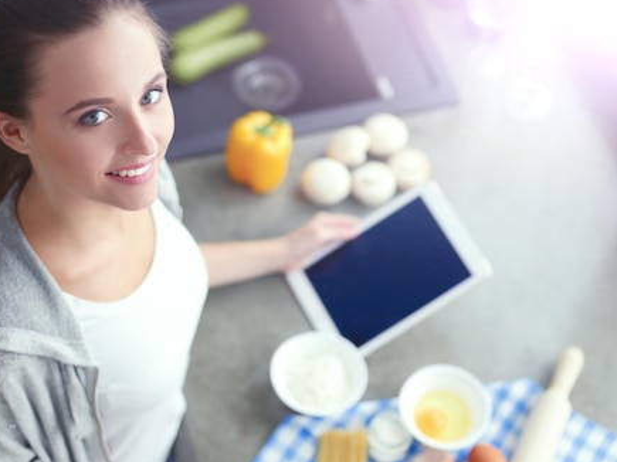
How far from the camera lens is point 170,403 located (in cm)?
145

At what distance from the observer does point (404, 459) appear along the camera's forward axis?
4.80 feet

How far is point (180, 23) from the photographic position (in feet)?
7.37

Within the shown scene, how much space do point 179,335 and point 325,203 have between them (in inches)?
16.7

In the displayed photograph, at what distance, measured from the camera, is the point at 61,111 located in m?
1.06

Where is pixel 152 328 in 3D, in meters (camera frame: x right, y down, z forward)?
(-0.20, 0.12, 1.32)

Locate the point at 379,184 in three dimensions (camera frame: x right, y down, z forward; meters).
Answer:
(0.12, -0.08, 1.69)

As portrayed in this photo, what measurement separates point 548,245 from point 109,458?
0.78 meters

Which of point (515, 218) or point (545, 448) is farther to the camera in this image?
point (515, 218)

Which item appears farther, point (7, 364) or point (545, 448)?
point (545, 448)

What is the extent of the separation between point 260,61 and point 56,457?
1.10 metres

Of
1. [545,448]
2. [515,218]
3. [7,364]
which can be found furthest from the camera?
[515,218]

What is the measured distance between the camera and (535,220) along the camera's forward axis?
1.73 meters

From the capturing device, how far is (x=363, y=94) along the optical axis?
6.52 feet

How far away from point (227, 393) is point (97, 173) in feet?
1.69

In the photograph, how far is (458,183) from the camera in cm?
176

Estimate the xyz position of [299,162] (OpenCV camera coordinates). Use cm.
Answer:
(-1, -12, 176)

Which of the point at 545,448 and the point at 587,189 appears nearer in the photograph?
the point at 545,448

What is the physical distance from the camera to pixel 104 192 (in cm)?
113

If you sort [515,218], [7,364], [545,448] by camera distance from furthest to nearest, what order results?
1. [515,218]
2. [545,448]
3. [7,364]

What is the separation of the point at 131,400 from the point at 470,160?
760 millimetres

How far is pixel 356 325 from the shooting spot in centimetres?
156

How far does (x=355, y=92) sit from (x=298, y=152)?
0.31m
